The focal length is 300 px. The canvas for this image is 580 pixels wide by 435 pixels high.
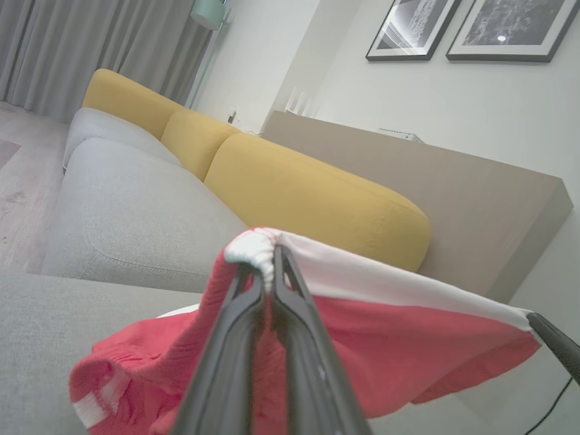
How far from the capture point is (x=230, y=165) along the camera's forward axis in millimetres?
1446

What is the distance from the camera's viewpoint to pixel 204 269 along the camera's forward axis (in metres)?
0.605

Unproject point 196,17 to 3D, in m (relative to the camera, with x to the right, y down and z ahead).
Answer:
(-0.909, -1.955, 2.862)

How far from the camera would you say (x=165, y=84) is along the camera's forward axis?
328.5cm

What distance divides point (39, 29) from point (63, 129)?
3.145 ft

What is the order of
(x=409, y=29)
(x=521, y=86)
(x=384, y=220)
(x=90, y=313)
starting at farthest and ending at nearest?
(x=409, y=29), (x=521, y=86), (x=384, y=220), (x=90, y=313)

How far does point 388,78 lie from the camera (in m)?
1.669

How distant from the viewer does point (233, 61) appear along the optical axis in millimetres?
2662

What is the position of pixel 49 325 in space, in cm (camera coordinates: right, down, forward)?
(-21.9, 9.8, 24.3)

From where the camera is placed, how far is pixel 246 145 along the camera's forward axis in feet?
4.673

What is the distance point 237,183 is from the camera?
1335 mm

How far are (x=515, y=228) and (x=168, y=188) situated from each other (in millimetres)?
1012

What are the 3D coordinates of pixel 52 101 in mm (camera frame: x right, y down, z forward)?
(-2366, -1173, 2761)

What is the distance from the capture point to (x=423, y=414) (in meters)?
0.422

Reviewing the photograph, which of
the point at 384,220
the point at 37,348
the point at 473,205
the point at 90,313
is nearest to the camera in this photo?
the point at 37,348

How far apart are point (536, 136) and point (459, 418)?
1060mm

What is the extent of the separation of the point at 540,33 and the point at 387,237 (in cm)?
107.7

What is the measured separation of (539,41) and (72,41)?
3.560 m

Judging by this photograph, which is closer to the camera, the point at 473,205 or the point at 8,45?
the point at 473,205

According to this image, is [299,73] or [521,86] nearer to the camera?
[521,86]

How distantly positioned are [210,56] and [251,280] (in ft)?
12.098

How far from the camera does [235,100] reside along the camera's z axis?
2.405 metres
